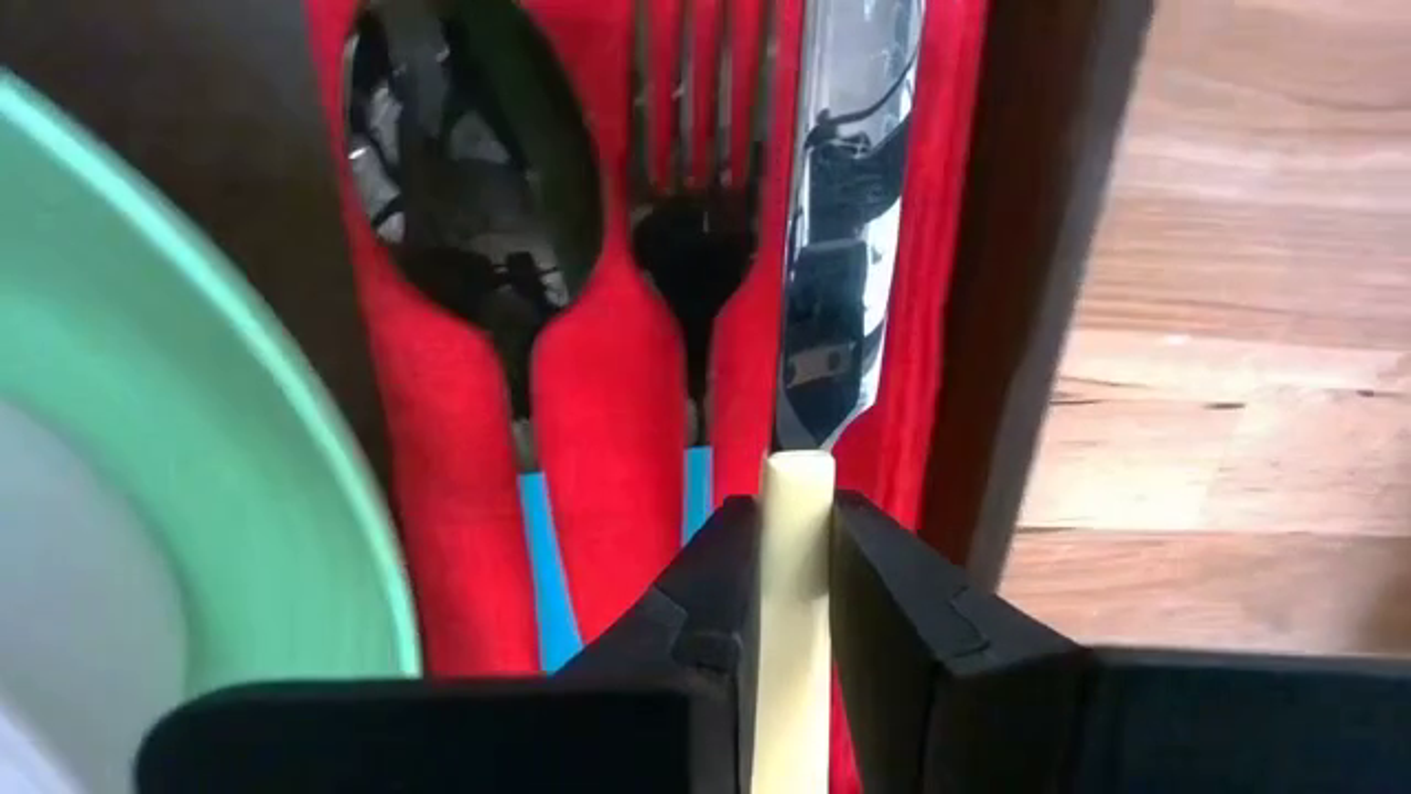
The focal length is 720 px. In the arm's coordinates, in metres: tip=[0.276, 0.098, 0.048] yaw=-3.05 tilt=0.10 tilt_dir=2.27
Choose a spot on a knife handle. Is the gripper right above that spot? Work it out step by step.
Knife handle: at (796, 629)
Spot straight below the gripper: (754, 388)
Gap right in the image ≈ 0.000 m
Gap up in the image ≈ -0.009 m
Image right, in the arm's axes = (cos(yaw), sin(yaw)) = (cos(-3.05), sin(-3.05)) = (-0.996, -0.091)
Image up, in the arm's axes = (-sin(yaw), cos(yaw)) = (0.091, -0.996)
Move = gap right * image right + gap up * image up = 0.000 * (-0.996, -0.091) + (-0.009) * (0.091, -0.996) = (-0.001, 0.009) m
Goal = tip + move = (0.276, 0.098) + (-0.001, 0.009) = (0.275, 0.107) m
Distance to move = sqrt((-0.001)^2 + 0.009^2) = 0.009 m
Lined up (within 0.02 m)? 0.009 < 0.02, so yes
